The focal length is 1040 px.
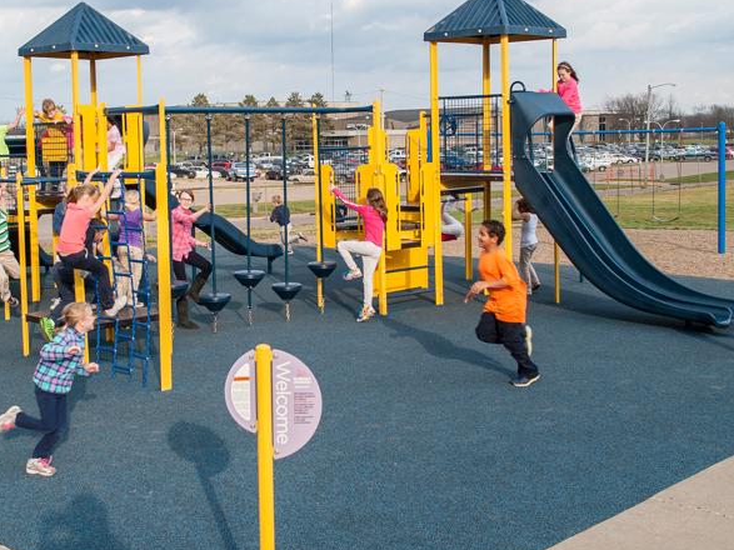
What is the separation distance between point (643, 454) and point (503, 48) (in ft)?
28.5

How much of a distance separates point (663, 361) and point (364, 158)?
11.0 meters

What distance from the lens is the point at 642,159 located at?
2636 inches

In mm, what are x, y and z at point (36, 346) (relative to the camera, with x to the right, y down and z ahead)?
(-3881, 847, 11926)

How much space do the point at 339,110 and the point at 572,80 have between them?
12.2 ft

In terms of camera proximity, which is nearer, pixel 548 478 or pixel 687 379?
pixel 548 478

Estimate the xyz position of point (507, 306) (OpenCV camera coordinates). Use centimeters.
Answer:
(128, 29, 969)

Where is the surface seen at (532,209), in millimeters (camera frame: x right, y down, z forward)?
(2268, -912, 14532)

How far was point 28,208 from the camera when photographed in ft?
47.7

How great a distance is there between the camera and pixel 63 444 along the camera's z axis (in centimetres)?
788

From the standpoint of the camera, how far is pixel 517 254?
20717mm

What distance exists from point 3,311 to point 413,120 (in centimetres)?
5728

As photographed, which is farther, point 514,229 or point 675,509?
point 514,229

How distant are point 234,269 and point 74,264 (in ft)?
30.5

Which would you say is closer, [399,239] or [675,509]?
[675,509]

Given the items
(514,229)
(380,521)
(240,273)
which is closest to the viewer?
(380,521)

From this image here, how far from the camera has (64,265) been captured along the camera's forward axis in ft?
34.3

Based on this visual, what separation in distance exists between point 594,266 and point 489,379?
381 cm

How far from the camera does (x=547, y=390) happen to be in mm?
9730

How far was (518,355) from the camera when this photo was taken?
383 inches

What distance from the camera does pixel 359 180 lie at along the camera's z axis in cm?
1471

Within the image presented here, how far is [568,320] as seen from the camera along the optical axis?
1367cm

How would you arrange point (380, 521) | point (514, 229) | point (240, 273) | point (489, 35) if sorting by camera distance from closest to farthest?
point (380, 521), point (240, 273), point (489, 35), point (514, 229)
